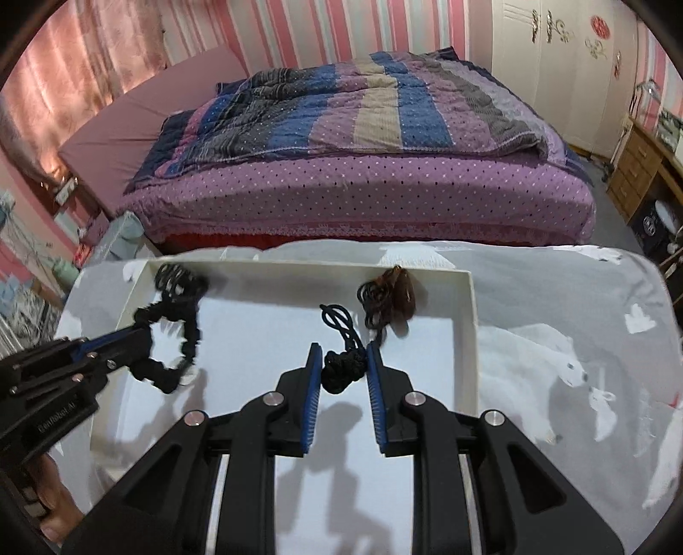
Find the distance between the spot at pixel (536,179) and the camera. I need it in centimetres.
65 cm
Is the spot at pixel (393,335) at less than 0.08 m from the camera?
Nope
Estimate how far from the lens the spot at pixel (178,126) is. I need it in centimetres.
110 cm
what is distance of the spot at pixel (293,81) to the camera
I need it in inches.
46 in
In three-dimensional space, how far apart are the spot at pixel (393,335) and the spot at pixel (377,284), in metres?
0.04 m
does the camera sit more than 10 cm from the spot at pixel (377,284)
Yep
